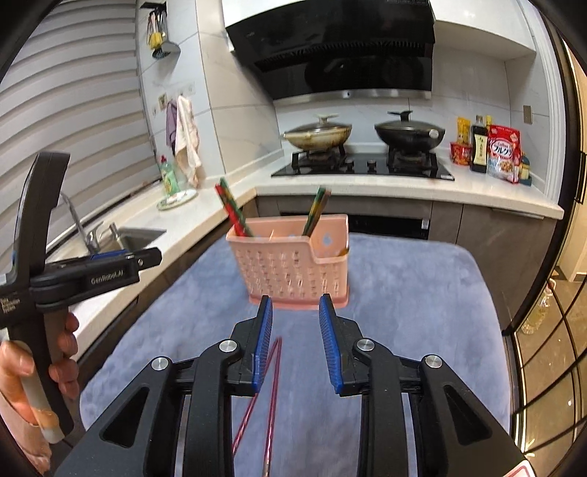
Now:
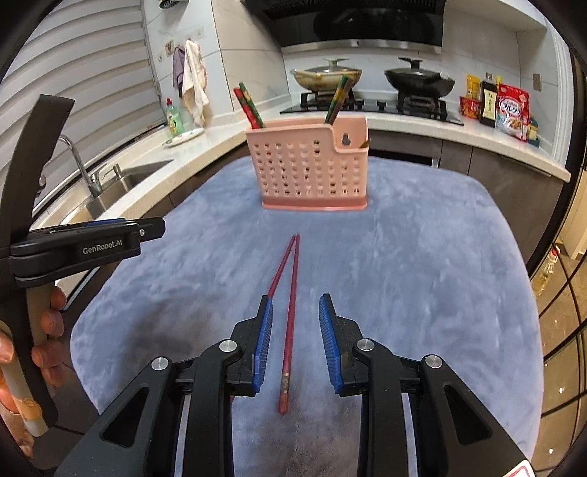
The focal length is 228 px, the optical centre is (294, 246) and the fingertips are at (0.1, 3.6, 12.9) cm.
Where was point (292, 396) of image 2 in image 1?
[272, 475]
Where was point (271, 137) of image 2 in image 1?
[252, 247]
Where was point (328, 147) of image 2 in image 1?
[307, 258]
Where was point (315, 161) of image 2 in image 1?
[295, 269]
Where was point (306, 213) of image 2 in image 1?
[289, 312]
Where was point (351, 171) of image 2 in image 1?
[331, 276]
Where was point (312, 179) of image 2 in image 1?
[293, 284]
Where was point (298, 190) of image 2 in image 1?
[281, 291]
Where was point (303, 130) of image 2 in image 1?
[282, 243]
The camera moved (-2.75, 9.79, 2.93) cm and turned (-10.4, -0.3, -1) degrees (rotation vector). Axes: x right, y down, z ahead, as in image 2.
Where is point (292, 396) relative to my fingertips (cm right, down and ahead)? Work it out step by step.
Match in image 1: (272, 475)
Lens distortion: too large to triangulate
Estimated depth ~ 17.7 cm
Right of the camera ~ -0.2 cm
Down from the camera ~ 13.8 cm
From the fingertips = (right, down, depth) - fingertips = (-0.2, 13.8, 17.7) - (0.1, 3.6, 12.9) = (-0.3, 10.2, 4.8) cm
Would closing now pinch that exact spot? no
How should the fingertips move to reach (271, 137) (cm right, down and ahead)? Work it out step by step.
Match in image 1: (252, 247)
Lens distortion: too large to triangulate
Estimated depth ~ 30.7 cm
Right of the camera ~ -3.5 cm
Down from the camera ~ -16.0 cm
From the fingertips = (right, down, depth) - fingertips = (-3.5, -16.0, 30.7) - (0.1, 3.6, 12.9) = (-3.6, -19.6, 17.8) cm
Would closing now pinch that exact spot? no
